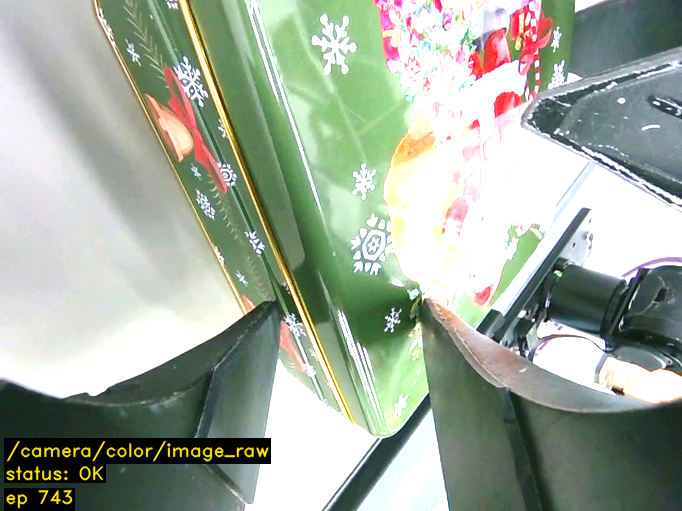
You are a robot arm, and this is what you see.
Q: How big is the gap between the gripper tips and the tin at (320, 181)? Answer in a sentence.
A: The distance from the fingertips to the tin at (320, 181) is 2.4 inches.
